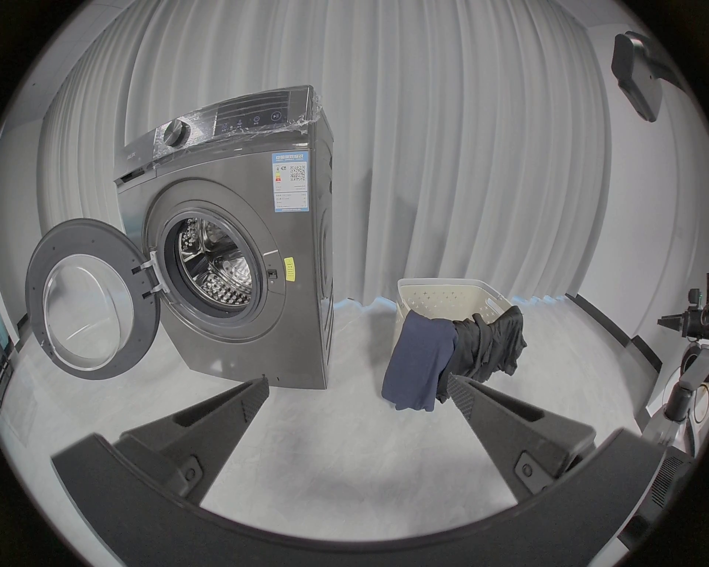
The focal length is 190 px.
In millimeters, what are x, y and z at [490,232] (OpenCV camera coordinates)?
(784, -288, 930)

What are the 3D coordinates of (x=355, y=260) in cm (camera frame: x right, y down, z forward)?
(1.1, -12.4, 104.0)

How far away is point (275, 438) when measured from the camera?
469 mm

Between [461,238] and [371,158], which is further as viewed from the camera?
[461,238]

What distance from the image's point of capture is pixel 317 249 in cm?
39.8

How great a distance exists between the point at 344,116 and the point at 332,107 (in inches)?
3.09

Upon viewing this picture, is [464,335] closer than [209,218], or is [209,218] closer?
[209,218]

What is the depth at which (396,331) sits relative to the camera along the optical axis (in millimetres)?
670

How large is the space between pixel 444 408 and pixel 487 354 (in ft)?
0.909

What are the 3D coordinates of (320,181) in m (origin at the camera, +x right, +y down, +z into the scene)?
(-0.071, -0.216, 0.377)

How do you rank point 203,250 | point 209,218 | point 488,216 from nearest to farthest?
point 209,218 < point 203,250 < point 488,216

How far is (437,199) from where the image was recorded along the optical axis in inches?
34.49

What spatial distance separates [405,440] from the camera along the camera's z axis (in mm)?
480

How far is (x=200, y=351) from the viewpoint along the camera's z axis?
549 millimetres

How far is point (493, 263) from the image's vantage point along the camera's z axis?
100.3 cm

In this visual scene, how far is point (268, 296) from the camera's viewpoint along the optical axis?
441mm

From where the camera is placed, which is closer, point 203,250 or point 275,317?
point 275,317

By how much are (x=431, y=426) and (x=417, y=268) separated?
0.767m

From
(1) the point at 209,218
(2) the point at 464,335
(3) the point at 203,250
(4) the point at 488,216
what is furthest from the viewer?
(4) the point at 488,216

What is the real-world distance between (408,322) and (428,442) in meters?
0.415

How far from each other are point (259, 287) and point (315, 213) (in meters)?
0.221

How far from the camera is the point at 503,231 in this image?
911 millimetres

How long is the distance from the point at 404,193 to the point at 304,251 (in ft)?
2.310
